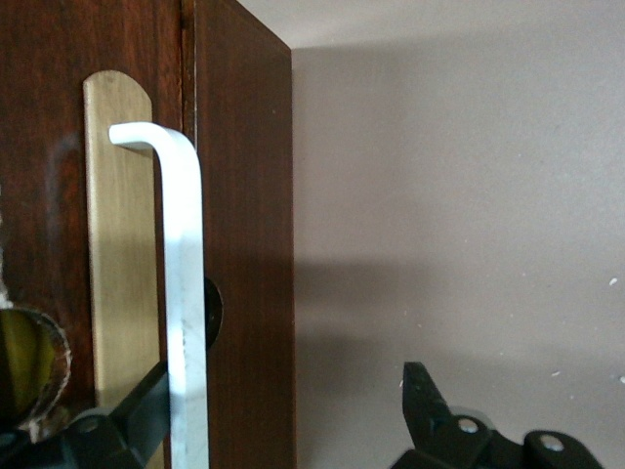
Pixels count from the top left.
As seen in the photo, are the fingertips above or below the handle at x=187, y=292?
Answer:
Below
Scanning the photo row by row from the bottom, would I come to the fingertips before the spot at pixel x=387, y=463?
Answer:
No
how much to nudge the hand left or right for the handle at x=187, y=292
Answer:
Left: 33 mm
